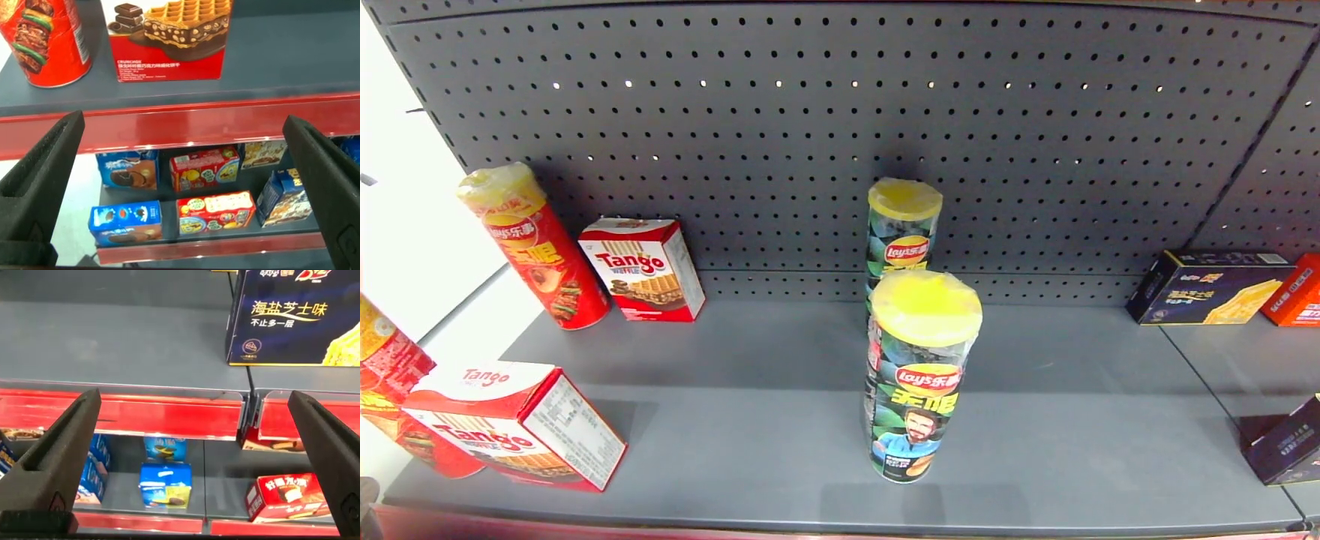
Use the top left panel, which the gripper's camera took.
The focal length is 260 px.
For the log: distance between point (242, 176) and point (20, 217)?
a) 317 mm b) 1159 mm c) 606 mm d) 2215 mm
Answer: c)
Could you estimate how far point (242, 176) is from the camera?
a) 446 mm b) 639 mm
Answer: b)
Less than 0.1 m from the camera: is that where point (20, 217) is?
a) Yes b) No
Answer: a)
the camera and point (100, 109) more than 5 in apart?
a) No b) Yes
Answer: b)
